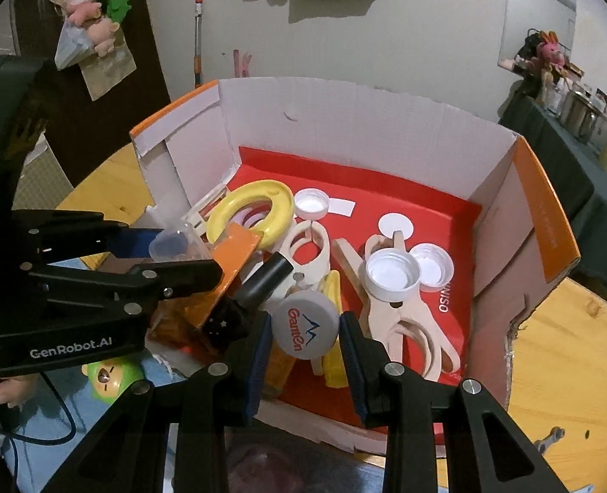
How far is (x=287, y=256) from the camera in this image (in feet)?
0.614

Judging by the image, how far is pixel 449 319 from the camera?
164mm

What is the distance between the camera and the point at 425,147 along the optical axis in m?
0.189

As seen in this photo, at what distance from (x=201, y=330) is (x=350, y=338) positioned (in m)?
0.094

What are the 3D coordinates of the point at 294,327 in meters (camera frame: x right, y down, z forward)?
(-0.004, 0.035, 0.111)

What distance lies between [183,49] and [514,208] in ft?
5.292

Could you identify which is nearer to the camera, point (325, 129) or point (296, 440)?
point (296, 440)

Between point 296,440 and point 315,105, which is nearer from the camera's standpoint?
point 296,440

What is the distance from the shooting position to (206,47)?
991mm

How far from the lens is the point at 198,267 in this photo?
0.129 m

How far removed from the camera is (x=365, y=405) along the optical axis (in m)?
0.065

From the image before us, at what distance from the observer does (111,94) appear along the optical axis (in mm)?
954

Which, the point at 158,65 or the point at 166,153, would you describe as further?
the point at 158,65

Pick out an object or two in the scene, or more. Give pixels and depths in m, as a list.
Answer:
- round grey cap (305, 324): 0.110 m
- green toy (109, 374): 0.118 m

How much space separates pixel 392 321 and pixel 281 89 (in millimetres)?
204

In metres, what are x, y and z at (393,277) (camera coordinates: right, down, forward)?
(0.049, 0.017, 0.135)

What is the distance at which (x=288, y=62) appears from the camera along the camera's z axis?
943 millimetres

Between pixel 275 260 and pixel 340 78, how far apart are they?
1.047 meters
